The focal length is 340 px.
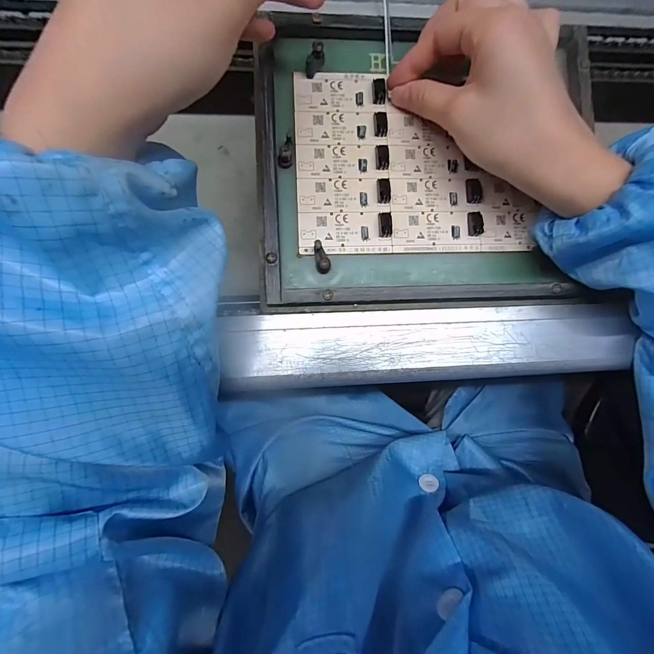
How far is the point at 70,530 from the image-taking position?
16.4cm

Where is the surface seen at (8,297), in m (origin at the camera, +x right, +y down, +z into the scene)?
(-0.113, -0.011, 0.128)

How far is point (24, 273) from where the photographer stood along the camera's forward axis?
0.439 feet

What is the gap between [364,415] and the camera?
1.555 feet

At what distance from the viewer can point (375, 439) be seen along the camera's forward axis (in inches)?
17.61

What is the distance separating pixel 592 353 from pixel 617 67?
0.25m

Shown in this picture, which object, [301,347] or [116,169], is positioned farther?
[301,347]

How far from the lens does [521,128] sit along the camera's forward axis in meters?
0.18

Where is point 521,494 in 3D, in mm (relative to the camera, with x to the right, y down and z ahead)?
(157, 135, 268)

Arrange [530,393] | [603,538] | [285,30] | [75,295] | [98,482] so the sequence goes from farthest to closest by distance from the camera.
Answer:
[530,393] > [285,30] > [603,538] > [98,482] > [75,295]

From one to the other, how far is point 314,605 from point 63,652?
127 millimetres

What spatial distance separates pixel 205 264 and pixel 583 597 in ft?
0.92

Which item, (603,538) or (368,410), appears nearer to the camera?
(603,538)

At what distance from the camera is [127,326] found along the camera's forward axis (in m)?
0.14

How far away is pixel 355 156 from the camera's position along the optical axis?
238mm

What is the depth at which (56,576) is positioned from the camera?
0.18m

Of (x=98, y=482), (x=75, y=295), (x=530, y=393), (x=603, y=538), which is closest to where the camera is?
(x=75, y=295)

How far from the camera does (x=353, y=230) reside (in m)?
0.24

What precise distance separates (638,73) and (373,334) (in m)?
0.33

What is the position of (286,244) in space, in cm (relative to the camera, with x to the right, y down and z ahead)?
(-2.7, -5.7, 23.6)

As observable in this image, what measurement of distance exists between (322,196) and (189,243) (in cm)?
11.1

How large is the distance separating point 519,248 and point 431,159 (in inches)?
3.57

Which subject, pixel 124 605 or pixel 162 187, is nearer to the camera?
pixel 162 187
